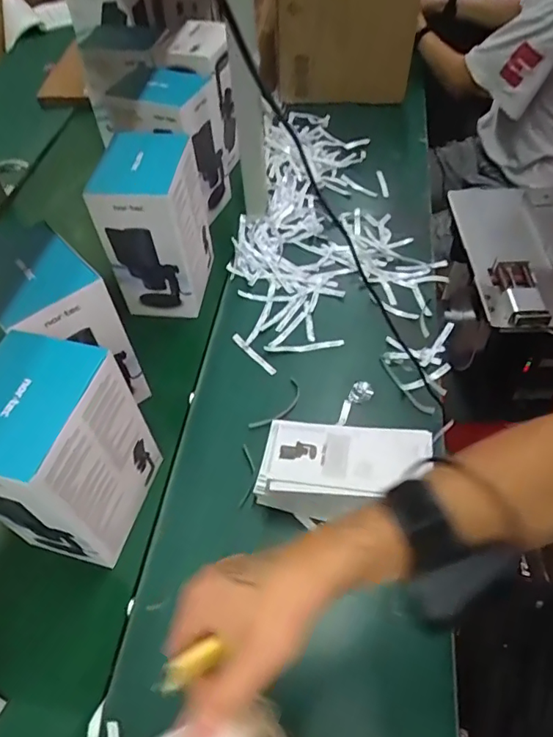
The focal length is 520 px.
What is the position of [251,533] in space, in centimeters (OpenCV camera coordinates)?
(-3.3, 21.7, 67.8)

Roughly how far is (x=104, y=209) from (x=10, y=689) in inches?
24.67

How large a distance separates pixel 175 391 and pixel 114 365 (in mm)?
421

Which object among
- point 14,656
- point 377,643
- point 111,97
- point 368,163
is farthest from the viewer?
point 368,163

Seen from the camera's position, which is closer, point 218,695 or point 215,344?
point 218,695

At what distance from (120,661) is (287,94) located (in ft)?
3.853

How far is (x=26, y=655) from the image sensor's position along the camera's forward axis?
684mm

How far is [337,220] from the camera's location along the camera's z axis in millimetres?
956

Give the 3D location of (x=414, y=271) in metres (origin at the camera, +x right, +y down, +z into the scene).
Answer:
(0.233, -0.164, 0.869)

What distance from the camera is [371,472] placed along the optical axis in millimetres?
579

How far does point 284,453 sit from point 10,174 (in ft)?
2.912

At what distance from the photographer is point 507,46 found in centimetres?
82.1

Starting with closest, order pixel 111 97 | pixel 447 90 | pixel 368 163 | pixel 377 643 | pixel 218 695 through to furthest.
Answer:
pixel 218 695
pixel 377 643
pixel 111 97
pixel 368 163
pixel 447 90

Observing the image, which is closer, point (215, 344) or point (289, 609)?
point (289, 609)

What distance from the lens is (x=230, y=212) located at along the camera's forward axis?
0.974 m

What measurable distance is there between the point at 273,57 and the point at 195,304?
2.287ft

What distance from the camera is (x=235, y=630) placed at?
0.311 metres

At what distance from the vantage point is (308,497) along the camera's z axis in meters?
0.589

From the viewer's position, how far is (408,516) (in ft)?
1.082

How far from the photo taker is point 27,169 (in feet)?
3.489

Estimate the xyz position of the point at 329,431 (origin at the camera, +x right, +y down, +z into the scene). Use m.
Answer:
(0.063, 0.075, 0.610)

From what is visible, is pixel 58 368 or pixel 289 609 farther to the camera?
pixel 58 368

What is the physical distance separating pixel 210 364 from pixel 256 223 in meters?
0.318
